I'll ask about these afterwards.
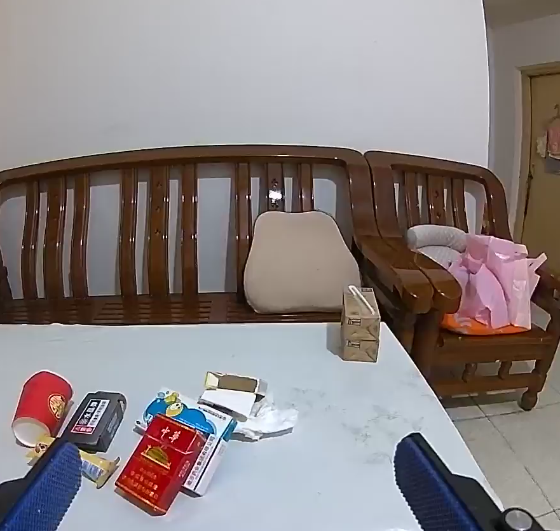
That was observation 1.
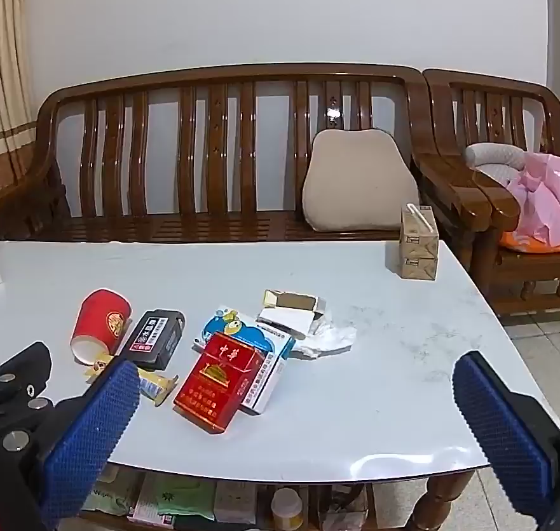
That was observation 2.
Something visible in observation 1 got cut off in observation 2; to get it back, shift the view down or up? up
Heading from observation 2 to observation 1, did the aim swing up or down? up
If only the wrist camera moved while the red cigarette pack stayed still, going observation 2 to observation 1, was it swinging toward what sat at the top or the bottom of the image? the top
